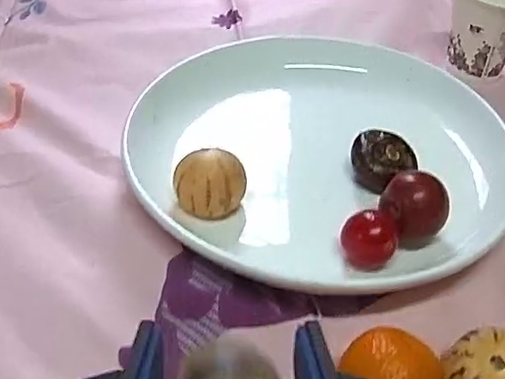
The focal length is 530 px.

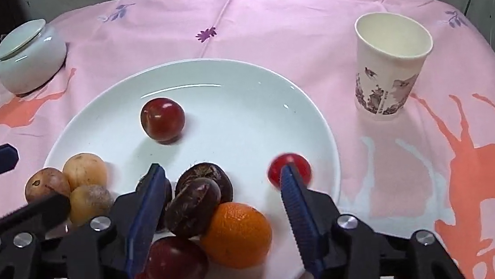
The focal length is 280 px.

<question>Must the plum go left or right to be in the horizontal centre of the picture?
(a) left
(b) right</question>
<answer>(b) right</answer>
